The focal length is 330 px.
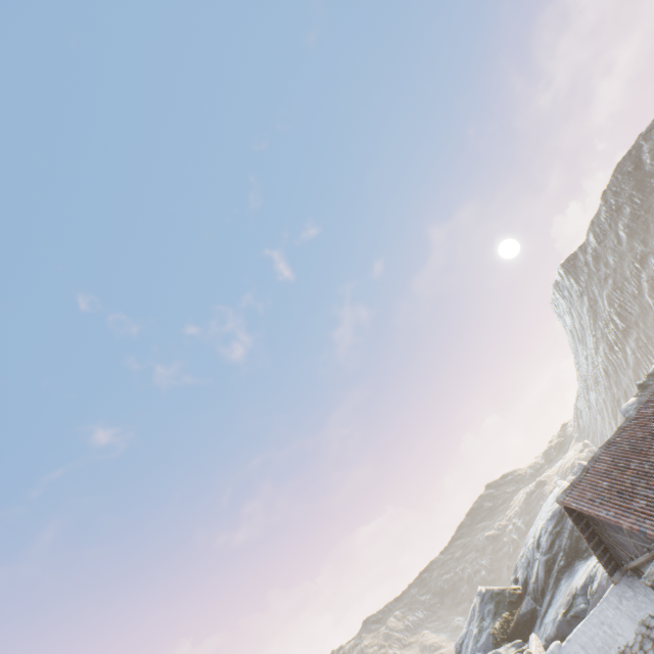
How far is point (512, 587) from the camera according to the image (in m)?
28.1

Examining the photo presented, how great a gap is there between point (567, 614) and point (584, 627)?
28.4 feet

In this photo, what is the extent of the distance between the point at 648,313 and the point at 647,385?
232ft

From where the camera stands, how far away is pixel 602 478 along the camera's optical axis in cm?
1353

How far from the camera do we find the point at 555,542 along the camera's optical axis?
85.9ft

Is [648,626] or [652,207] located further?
[652,207]

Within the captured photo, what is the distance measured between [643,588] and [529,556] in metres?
18.4

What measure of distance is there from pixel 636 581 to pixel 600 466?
5.01 meters

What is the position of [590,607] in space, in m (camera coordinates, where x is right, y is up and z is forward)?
(13.43, -14.31, 16.69)

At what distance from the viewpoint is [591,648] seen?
43.7 feet

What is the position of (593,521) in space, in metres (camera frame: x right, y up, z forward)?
(11.23, -8.21, 13.80)

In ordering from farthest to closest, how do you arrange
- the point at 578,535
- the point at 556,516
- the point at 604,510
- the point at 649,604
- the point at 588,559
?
1. the point at 556,516
2. the point at 578,535
3. the point at 588,559
4. the point at 649,604
5. the point at 604,510

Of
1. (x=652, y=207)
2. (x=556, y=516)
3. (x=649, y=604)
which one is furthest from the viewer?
(x=652, y=207)

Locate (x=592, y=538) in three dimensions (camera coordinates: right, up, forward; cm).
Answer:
(1132, -900, 1395)

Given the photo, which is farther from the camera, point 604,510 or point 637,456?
point 637,456

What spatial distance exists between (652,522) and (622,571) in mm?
5020

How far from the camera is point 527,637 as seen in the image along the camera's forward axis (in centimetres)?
2398

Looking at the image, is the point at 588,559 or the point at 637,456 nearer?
the point at 637,456

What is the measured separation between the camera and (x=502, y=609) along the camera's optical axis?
26.4 m

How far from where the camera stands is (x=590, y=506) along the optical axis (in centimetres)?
1279

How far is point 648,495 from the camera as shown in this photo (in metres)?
11.8

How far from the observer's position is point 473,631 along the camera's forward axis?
25453mm

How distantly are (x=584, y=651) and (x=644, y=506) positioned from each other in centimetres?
713
